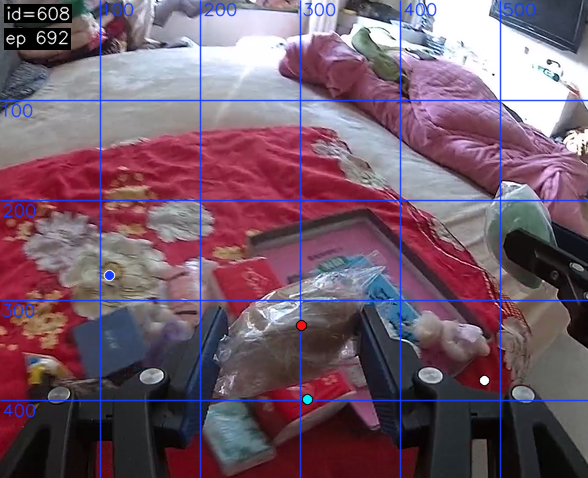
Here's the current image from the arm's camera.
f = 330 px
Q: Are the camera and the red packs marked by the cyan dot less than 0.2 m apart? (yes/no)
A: no
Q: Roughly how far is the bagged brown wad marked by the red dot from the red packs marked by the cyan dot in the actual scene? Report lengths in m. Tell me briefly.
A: Approximately 0.179 m.
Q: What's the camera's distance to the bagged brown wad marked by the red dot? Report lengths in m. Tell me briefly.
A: Close to 0.109 m.
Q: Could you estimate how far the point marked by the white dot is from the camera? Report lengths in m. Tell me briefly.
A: 0.362 m from the camera.
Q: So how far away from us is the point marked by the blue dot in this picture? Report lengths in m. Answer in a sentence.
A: The depth is 0.404 m.
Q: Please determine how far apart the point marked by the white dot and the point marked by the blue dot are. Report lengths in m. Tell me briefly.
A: 0.542 m
